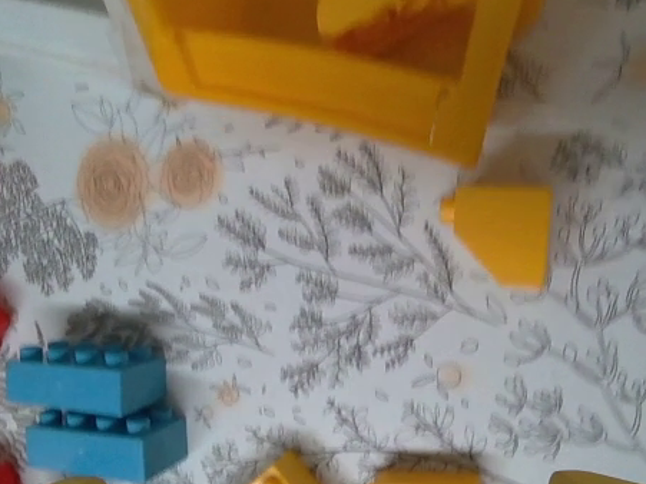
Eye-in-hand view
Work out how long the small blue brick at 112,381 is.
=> 6.9cm
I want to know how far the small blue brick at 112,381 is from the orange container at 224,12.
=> 15.2cm
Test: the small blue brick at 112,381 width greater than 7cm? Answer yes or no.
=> no
